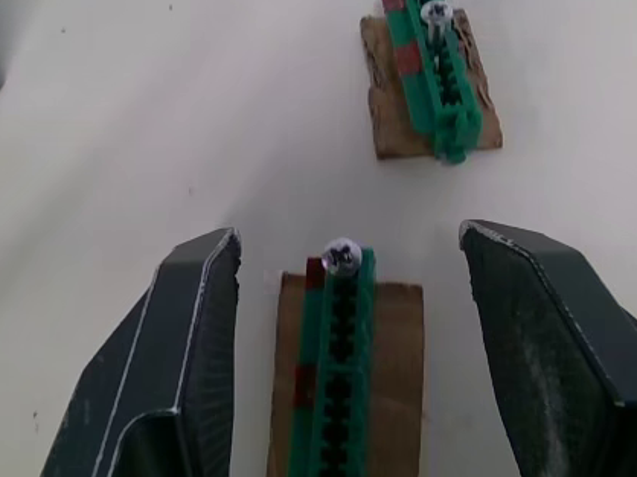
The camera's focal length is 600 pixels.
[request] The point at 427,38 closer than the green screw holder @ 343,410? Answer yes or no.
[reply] no
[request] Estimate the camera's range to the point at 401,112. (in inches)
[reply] 5 inches.
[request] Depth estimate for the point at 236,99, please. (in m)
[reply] It's about 0.14 metres away.
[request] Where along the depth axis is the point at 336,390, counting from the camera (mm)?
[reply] 103 millimetres.
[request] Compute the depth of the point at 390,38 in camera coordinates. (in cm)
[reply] The depth is 14 centimetres.
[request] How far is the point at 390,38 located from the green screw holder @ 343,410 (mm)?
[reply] About 87 millimetres, straight-line.
